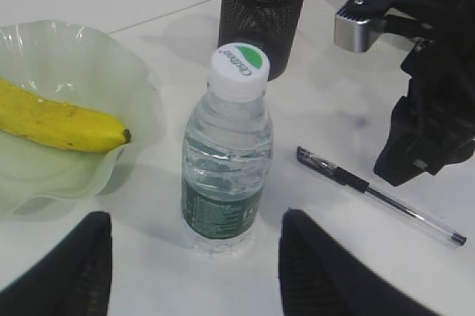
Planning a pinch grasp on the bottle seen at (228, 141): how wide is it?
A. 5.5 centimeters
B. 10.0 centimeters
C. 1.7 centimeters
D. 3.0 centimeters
A
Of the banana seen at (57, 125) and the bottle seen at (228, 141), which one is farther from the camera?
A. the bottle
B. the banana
B
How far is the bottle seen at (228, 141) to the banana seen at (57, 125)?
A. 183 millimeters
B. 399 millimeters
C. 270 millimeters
A
